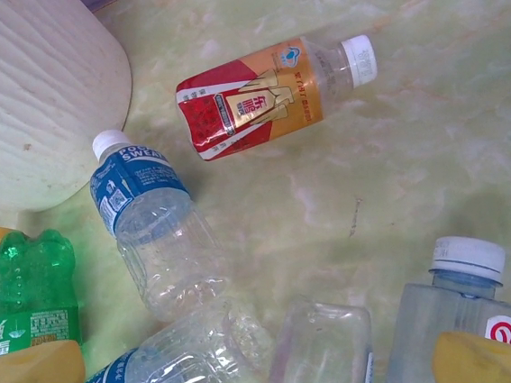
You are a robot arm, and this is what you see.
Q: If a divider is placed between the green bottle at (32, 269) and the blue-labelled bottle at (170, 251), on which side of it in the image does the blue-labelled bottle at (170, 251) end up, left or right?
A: right
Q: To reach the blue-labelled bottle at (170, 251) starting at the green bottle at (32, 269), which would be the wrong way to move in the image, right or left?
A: left
